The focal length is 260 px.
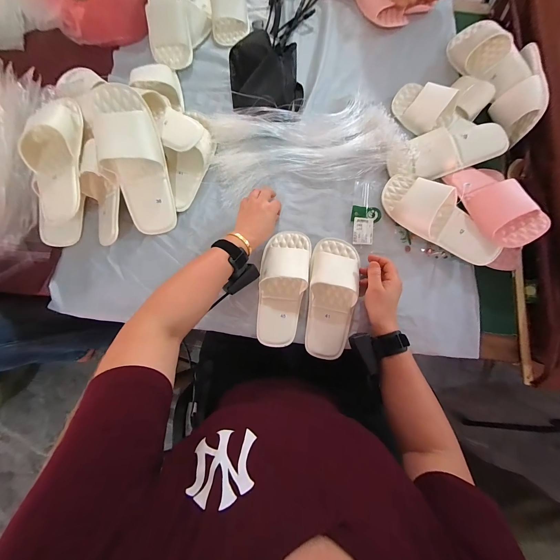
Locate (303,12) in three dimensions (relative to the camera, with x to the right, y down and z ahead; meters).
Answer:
(0.061, -0.687, 0.664)

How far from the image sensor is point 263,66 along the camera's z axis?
1.888ft

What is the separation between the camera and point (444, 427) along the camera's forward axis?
39.6cm

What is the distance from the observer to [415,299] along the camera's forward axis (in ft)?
1.699

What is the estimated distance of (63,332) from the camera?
76.7 centimetres

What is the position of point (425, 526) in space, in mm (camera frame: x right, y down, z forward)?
(131, 223, 233)

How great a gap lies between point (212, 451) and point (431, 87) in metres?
0.781

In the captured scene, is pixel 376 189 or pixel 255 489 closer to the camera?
pixel 255 489

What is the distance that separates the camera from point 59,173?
1.632 feet

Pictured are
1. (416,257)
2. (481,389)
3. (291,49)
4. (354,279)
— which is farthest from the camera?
(481,389)

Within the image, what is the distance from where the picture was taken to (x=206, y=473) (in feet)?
0.769

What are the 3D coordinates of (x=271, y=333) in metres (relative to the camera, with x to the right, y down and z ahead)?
(-0.017, 0.104, 0.499)

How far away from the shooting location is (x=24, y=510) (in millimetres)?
184

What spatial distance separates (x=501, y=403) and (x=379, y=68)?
1.335 metres

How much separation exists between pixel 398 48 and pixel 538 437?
1.837 meters

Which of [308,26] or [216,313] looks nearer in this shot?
[216,313]

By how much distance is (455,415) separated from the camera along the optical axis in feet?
3.947

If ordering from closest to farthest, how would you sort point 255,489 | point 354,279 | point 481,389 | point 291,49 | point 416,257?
1. point 255,489
2. point 354,279
3. point 416,257
4. point 291,49
5. point 481,389

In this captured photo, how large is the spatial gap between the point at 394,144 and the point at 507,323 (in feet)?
1.461

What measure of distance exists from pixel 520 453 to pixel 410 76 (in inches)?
76.27

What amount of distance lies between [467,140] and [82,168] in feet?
2.597

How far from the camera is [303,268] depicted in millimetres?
503

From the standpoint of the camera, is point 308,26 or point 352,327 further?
point 308,26
